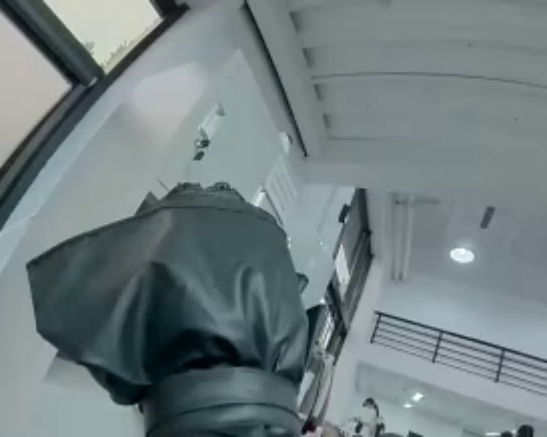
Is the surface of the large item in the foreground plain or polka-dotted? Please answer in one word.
Plain
Report the depth value at the spot at (203, 431). Measure in cm. No need to be exact.
8
is the point at (179, 35) closer than 300 centimetres to the camera
Yes or no?
yes
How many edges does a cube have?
Twelve edges.
How far apart are the spot at (203, 431) and the point at (343, 103) in real space, point to point in cm? No need to be exact.
220
Find the depth of the point at (461, 183). Measure in cm. No need to be exact.
194
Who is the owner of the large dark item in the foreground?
The photo cannot tell.
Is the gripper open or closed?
This cannot be determined, as the gripper's fingers are not clearly visible.
